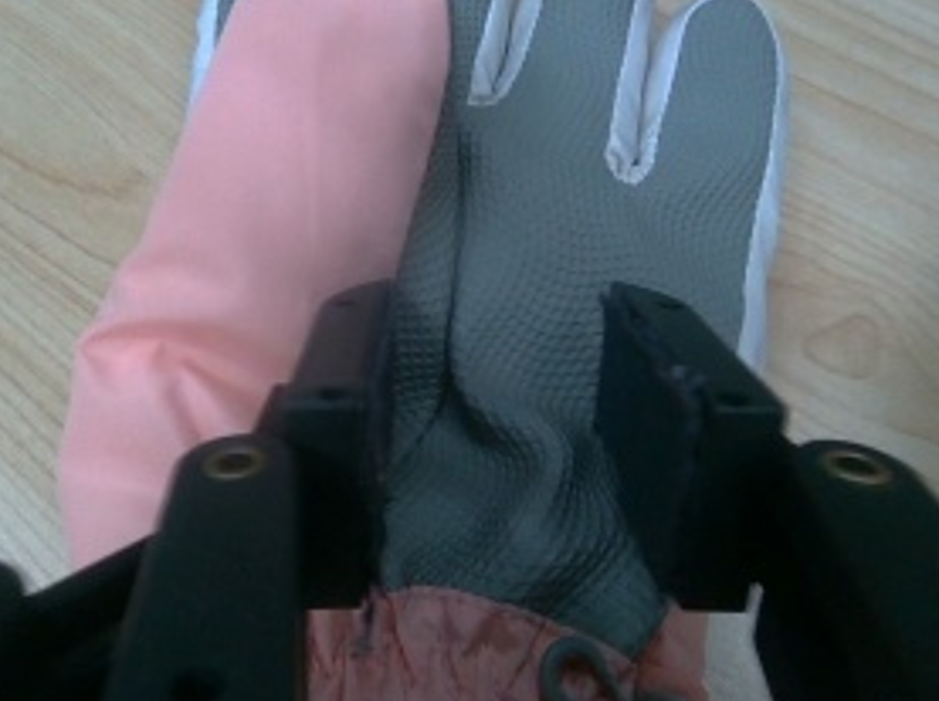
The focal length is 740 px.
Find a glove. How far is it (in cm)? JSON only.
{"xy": [279, 215], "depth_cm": 9.9}
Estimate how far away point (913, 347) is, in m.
0.132
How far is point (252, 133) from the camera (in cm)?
10.2
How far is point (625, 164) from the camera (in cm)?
11.7
